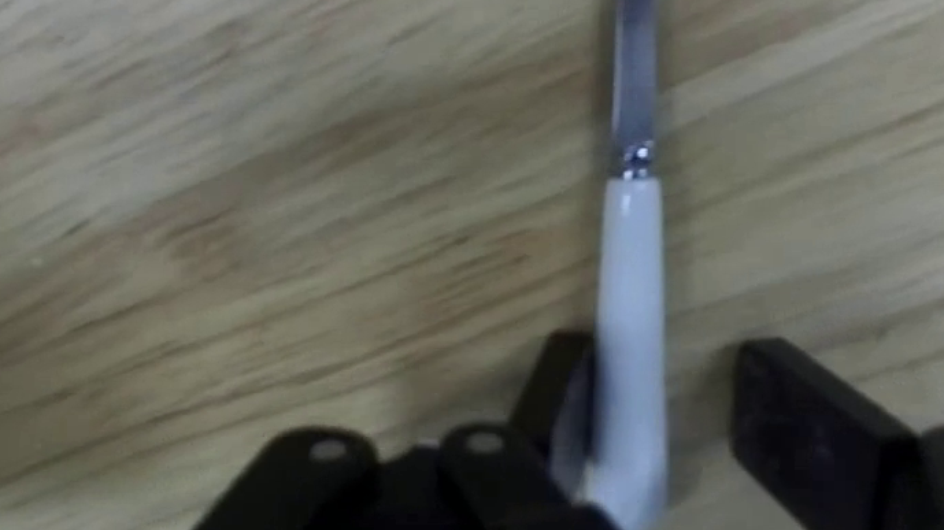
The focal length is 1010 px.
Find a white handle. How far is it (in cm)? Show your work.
Position in the image: (626, 373)
Edges: (596, 356), (663, 356)
Size in pixels = 663 - 596 = 67 px
True size ~ 1.0 cm
Depth = focal length * true size / size in pixels = 1010 * 1.0 / 67 = 15.1 cm
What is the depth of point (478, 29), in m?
0.151
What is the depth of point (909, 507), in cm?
10.4
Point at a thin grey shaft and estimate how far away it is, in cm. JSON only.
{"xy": [632, 58], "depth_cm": 15.0}
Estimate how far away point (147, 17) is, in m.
0.151
